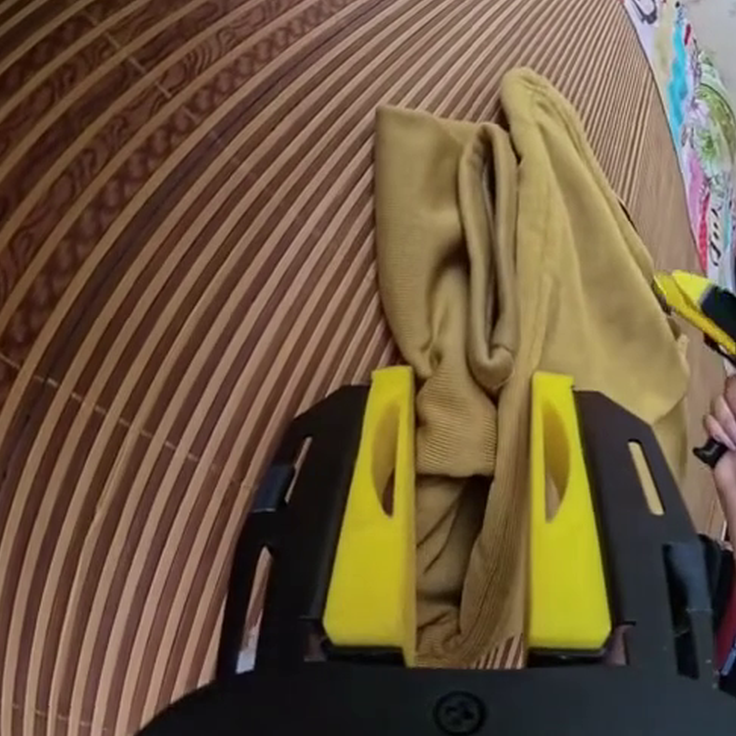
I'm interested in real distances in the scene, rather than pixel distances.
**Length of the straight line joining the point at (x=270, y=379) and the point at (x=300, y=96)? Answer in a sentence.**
Taking depth into account, the point at (x=270, y=379) and the point at (x=300, y=96) are 0.108 metres apart.

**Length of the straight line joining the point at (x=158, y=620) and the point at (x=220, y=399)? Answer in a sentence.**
Taking depth into account, the point at (x=158, y=620) and the point at (x=220, y=399) are 0.075 metres apart.

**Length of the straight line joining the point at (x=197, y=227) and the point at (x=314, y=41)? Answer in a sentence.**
Taking depth into account, the point at (x=197, y=227) and the point at (x=314, y=41) are 0.095 metres apart.

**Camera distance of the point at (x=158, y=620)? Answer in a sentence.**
The estimated depth of the point at (x=158, y=620) from the camera is 0.119 metres.

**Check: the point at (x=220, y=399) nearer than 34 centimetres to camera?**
yes

